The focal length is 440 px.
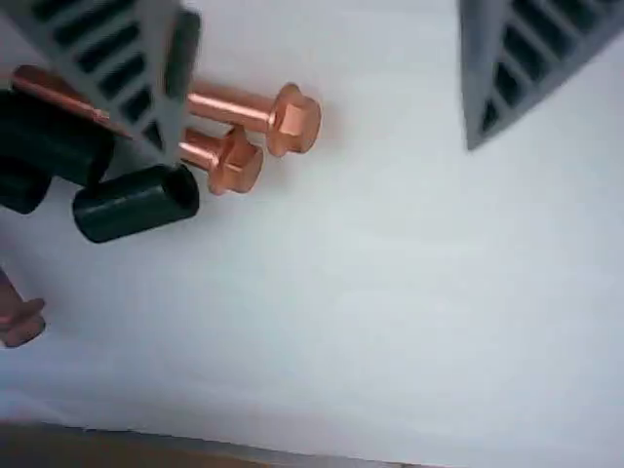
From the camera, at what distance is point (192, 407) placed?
203 millimetres

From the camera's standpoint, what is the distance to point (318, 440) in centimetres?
20.4

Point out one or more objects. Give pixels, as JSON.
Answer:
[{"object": "loose bolts", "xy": [254, 114]}, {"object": "white sheet", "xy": [391, 322]}]

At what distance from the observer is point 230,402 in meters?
0.202

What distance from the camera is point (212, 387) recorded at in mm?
202

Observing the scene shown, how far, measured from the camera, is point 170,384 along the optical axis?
20.2cm
